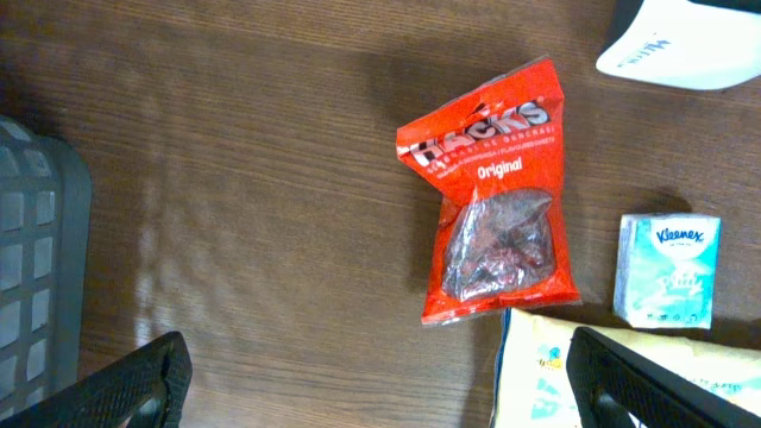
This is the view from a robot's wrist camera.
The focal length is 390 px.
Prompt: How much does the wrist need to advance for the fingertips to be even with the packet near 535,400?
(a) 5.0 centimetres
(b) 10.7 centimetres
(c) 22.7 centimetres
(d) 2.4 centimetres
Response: b

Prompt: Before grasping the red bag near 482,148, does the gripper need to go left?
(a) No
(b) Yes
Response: a

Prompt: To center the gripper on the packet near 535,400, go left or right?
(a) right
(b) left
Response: a

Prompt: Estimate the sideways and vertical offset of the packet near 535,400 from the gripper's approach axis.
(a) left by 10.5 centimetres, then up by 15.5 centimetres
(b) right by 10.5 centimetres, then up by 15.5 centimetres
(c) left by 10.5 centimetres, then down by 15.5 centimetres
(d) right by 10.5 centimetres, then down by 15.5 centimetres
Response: d

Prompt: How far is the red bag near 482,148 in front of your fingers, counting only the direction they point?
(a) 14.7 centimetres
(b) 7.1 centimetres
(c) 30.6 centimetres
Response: a

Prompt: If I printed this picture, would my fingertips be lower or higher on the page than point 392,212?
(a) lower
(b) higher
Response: a

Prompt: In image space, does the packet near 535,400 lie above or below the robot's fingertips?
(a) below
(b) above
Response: a

